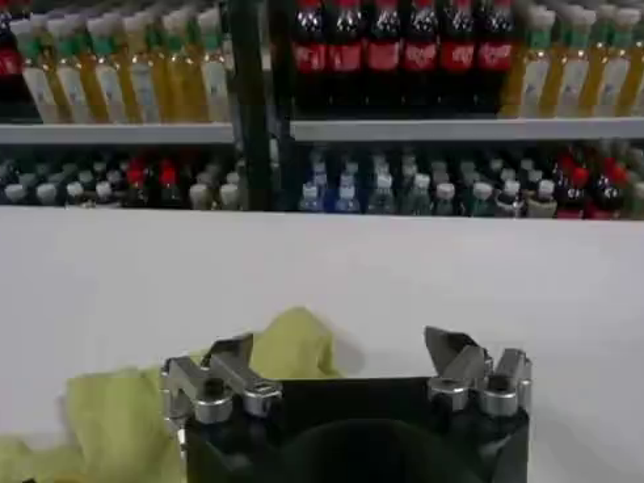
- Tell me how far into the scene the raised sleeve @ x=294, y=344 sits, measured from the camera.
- 10.4 inches
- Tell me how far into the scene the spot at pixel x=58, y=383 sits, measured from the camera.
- 9.8 inches
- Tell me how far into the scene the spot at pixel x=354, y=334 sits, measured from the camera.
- 11.0 inches
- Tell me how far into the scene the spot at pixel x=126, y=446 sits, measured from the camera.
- 8.4 inches
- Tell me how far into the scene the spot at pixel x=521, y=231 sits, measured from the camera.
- 15.0 inches
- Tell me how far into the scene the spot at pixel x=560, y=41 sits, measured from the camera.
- 32.1 inches
